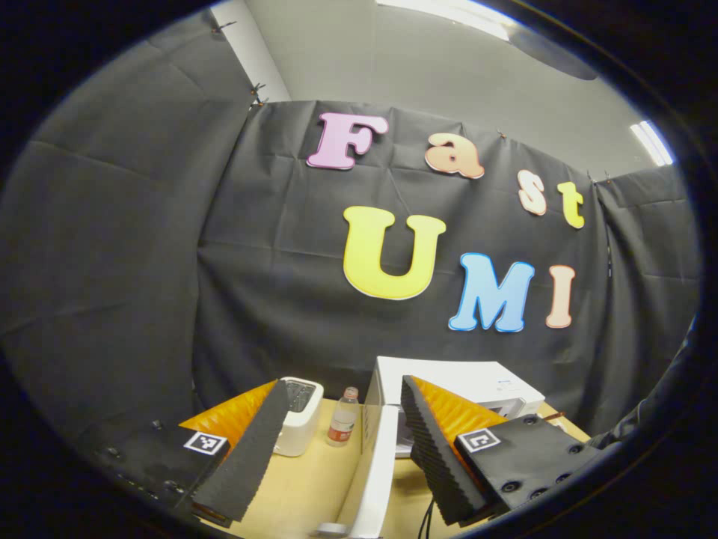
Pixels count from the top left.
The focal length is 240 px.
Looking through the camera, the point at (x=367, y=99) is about 182.4 cm away.
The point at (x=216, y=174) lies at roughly 68.3 cm from the camera.
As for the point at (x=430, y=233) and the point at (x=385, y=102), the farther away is the point at (x=385, y=102).
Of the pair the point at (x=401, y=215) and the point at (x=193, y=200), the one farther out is the point at (x=401, y=215).
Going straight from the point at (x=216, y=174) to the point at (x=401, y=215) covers 68.9 cm.
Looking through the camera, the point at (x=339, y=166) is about 81.9 cm away.
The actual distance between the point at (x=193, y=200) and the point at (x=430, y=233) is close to 80.6 cm.
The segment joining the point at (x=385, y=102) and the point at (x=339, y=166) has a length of 179.1 cm.
